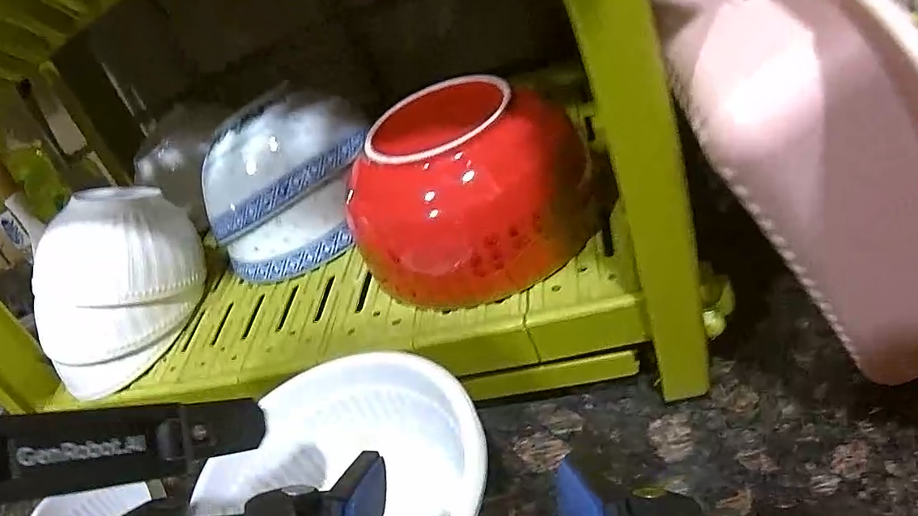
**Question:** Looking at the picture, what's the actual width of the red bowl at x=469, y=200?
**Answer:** 10.7 centimetres

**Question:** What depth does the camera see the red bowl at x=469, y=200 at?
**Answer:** 22.8 centimetres

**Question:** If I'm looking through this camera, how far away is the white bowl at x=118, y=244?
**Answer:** 28.8 centimetres

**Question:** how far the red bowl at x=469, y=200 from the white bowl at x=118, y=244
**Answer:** 20.2 centimetres

